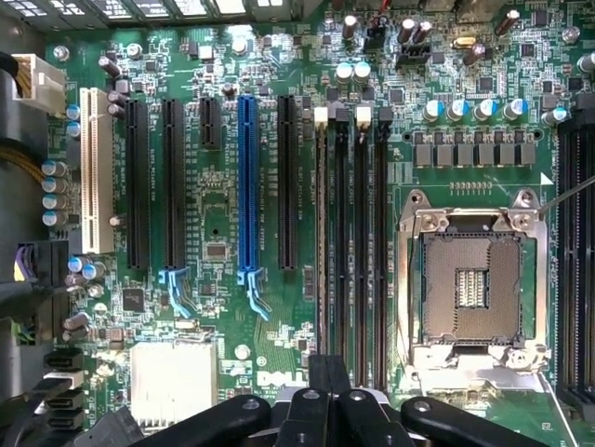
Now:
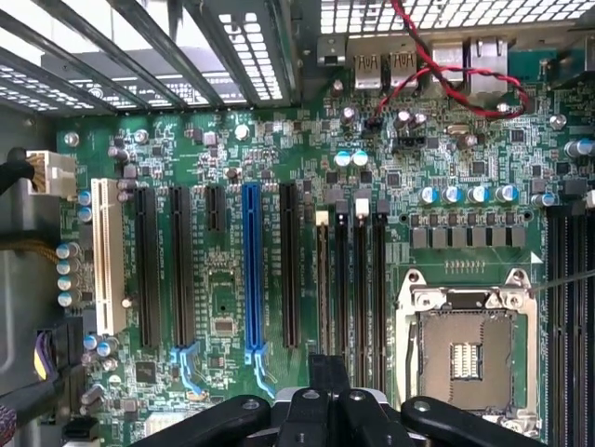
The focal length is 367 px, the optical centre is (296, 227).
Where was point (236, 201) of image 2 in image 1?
[232, 118]
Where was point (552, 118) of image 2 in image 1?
[565, 31]
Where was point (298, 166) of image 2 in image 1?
[298, 82]
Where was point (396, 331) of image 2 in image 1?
[398, 256]
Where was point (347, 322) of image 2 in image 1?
[346, 246]
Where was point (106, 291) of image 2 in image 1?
[93, 207]
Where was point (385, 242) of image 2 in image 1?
[387, 161]
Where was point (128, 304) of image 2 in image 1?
[116, 222]
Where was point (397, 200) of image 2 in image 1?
[400, 118]
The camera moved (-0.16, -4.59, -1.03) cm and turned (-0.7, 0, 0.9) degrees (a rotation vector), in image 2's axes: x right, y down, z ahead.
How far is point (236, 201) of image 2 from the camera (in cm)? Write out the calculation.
Same point in image 1: (232, 118)
Lens distortion: small
Corrected for the turn = (232, 118) rotated by (0.7, 0, -0.9) degrees = (230, 114)
Shift in y = 114 − 201 = -87 px
Pixels from centre = 114 − 227 = -113 px
Depth = (focal length × move down − pixels from centre × move ahead) / shift = (367 × (-4.59) − (-113) × (-1.03)) / (-87) = (-1684.53 − 116.39) / (-87) = -1800.92 / (-87) = 20.7 cm
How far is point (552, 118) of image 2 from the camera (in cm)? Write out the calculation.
Same point in image 1: (565, 31)
Lens distortion: small
Corrected for the turn = (565, 31) rotated by (0.7, 0, -0.9) degrees = (564, 21)
Shift in y = 21 − 118 = -97 px
Pixels from centre = 21 − 227 = -206 px
Depth = (focal length × move down − pixels from centre × move ahead) / shift = (367 × (-4.59) − (-206) × (-1.03)) / (-97) = (-1684.53 − 212.18) / (-97) = -1896.71 / (-97) = 19.6 cm
